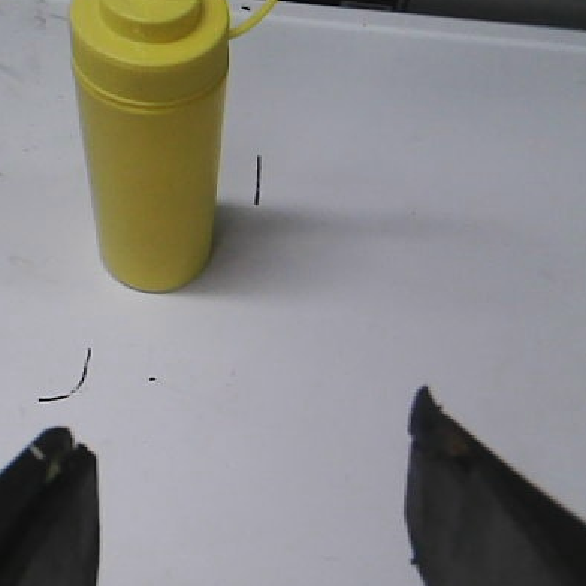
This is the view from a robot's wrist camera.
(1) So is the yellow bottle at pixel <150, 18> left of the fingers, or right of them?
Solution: Left, judging by the image.
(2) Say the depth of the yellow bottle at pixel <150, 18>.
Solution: Around 26.4 cm.
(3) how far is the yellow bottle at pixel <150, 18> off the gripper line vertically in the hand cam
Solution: 6.4 cm up in the wrist view.
